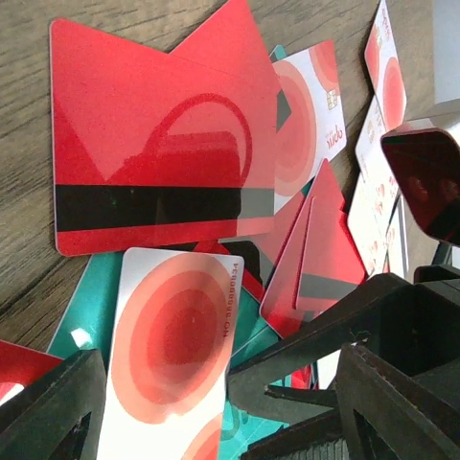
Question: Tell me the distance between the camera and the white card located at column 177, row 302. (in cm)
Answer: 11.7 centimeters.

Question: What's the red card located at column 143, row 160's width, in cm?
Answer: 5.4 centimeters.

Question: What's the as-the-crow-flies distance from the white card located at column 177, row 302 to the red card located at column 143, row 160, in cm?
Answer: 4.5 centimeters.

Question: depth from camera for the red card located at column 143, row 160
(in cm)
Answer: 10.3 centimeters.

